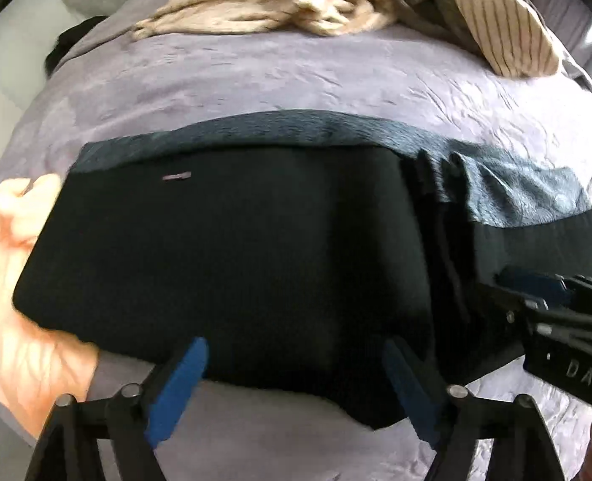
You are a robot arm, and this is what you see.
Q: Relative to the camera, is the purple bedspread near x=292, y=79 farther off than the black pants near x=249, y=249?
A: Yes
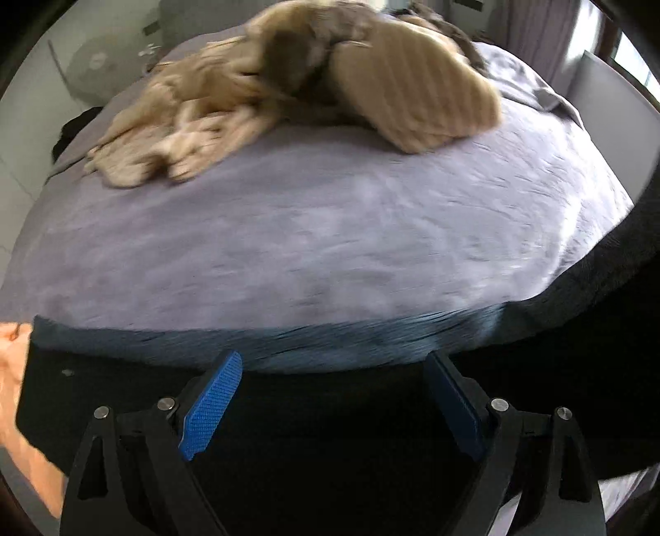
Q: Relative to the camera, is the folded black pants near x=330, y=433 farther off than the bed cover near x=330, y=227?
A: No
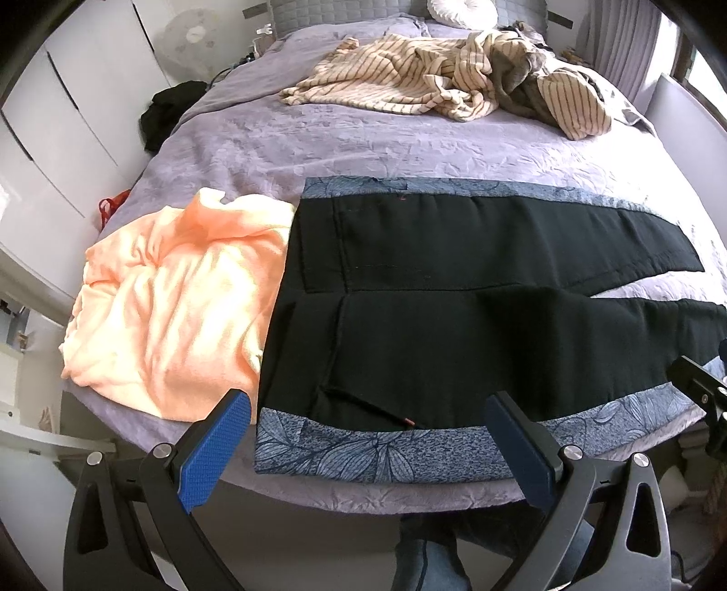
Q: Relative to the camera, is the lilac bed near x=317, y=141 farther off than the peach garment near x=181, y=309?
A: Yes
